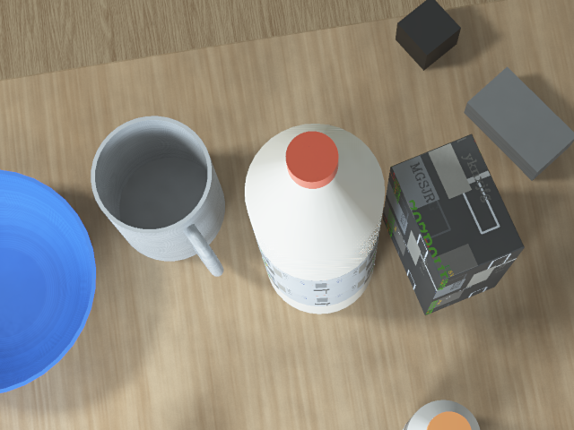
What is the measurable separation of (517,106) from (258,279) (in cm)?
25.2

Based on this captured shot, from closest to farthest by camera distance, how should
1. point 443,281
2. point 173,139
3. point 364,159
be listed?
point 364,159 < point 443,281 < point 173,139

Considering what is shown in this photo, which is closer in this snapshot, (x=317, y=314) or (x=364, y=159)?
(x=364, y=159)

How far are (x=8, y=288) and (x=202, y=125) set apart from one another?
208 millimetres

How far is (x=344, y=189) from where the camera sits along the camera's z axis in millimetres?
714

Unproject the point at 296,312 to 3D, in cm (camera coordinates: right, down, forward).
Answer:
(0.8, 7.9, 97.6)

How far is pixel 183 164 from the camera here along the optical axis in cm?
100.4

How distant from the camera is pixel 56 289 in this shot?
0.982 m

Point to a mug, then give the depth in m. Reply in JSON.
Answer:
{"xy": [160, 190], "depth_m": 1.000}

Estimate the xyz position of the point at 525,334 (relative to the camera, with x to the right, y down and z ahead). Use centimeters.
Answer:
(19.0, 9.5, 96.4)

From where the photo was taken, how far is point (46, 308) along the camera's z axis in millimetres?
980

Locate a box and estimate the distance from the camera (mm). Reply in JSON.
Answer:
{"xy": [449, 224], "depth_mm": 822}

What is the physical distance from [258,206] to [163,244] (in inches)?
7.78

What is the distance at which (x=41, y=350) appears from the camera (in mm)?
959

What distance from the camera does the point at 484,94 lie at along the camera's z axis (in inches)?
38.66

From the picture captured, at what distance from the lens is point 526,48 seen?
101.8 centimetres

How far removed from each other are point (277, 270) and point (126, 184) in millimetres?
217

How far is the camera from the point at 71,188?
1007mm

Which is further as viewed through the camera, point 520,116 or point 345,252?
point 520,116
